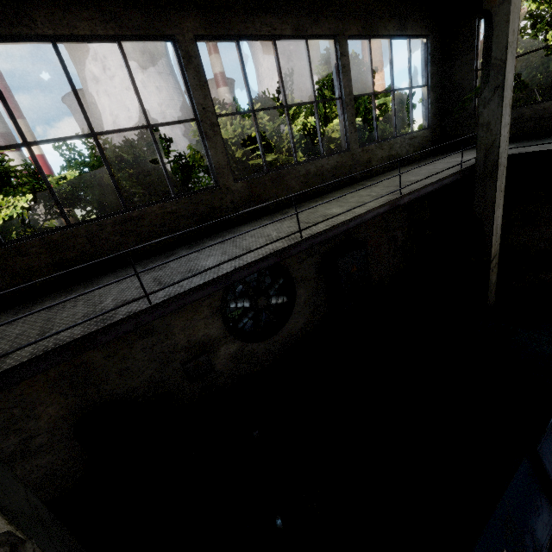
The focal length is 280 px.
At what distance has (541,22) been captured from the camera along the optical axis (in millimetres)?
14961

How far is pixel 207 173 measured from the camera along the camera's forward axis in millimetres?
15867

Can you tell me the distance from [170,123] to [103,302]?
3.56 m

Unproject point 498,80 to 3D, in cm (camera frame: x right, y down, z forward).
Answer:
(464, -408, 577)

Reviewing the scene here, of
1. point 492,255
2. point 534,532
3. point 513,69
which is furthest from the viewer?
point 492,255

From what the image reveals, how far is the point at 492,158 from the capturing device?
6352 millimetres

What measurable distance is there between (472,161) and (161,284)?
25.9 ft

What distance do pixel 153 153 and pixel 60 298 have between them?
17.2 metres

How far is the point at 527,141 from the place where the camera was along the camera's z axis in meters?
8.06

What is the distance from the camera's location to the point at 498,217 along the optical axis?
6941 millimetres

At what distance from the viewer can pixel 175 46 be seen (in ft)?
16.3

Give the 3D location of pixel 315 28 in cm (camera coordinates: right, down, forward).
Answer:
(90, -569, 636)

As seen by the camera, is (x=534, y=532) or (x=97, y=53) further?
(x=97, y=53)

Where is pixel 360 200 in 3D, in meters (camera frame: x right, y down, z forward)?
(1.77, -1.59, 5.82)

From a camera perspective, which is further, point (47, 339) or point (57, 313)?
point (57, 313)

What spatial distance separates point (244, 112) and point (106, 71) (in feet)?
242

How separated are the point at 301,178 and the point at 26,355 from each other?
245 inches

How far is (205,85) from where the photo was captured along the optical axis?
5320mm

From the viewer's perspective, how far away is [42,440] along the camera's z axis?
16.5 ft

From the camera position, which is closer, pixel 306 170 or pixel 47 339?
pixel 47 339

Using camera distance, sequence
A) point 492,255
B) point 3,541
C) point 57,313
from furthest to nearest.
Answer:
point 492,255 → point 57,313 → point 3,541

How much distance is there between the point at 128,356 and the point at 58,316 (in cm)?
230

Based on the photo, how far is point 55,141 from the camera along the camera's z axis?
171 inches
